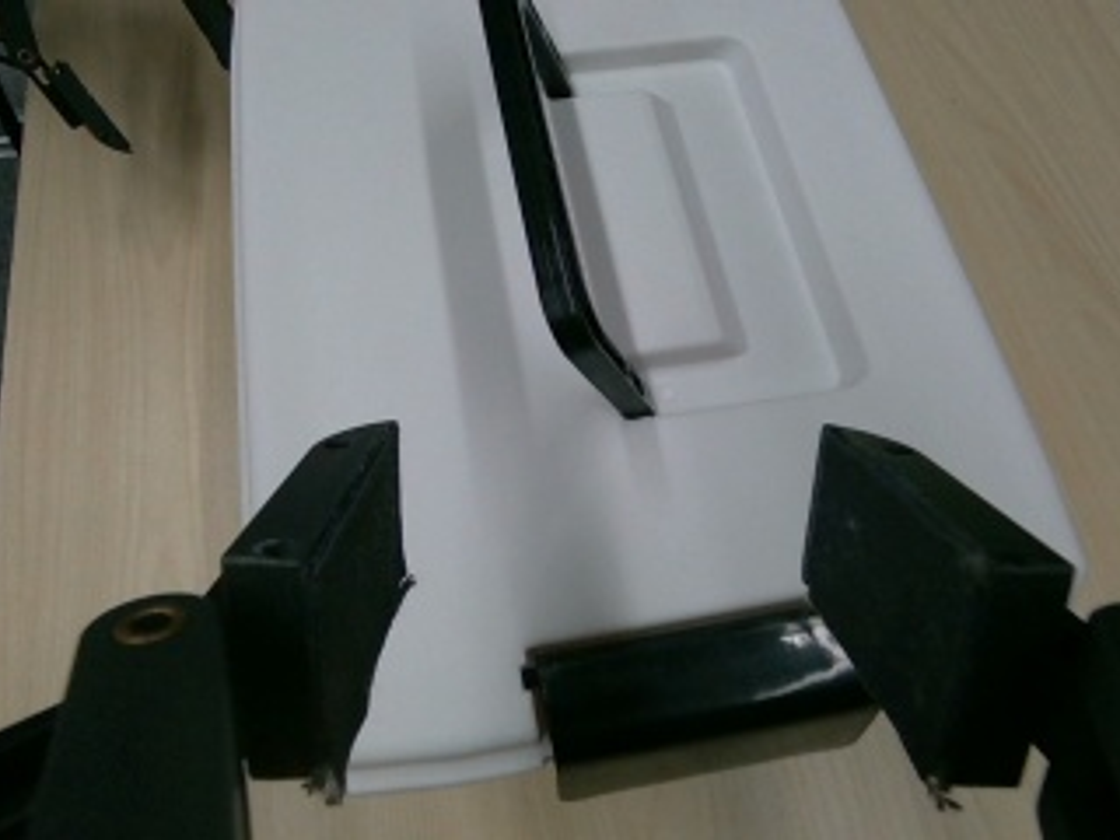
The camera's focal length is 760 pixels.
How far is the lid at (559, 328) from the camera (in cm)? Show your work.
True span ≈ 18.1 cm
Opposite edges: (241, 431), (937, 206)
Span in pixels = √((937 − 241)² + (431 − 206)²) = 731 px
Depth = focal length × true span ÷ span in pixels = 760 × 18.1 ÷ 731 = 18.8 cm
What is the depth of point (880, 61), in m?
0.41
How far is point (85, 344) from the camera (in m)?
0.34
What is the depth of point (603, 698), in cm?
14.8
